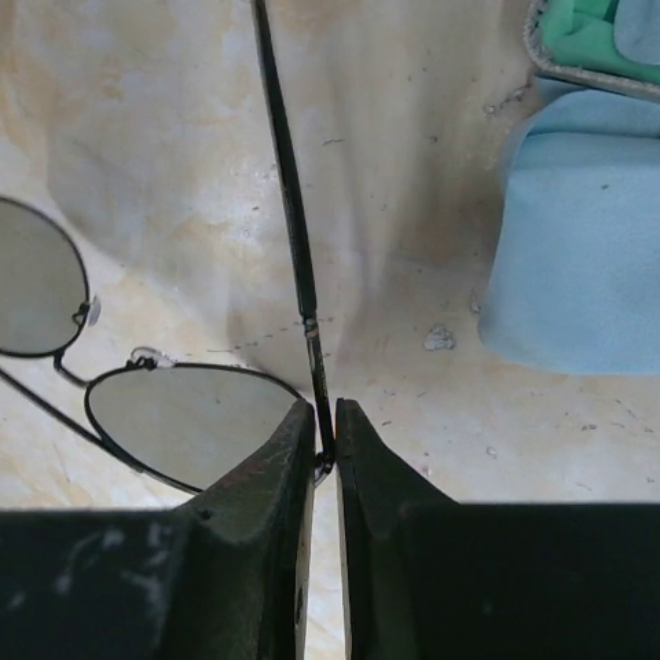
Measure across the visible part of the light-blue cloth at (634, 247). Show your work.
True size ≈ 6.1 cm
Endpoints: (630, 373), (639, 100)
Size in pixels = √((639 − 630)² + (373 − 100)²) = 273 px
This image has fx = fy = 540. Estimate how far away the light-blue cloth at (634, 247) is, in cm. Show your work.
Depth = focal length × true size / size in pixels = 540 × 6.1 / 273 = 12.1 cm
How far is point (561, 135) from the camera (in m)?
0.111
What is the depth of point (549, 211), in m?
0.113
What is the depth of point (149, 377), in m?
0.199
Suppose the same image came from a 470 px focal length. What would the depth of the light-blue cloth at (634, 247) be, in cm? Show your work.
Depth = focal length × true size / size in pixels = 470 × 6.1 / 273 = 10.5 cm
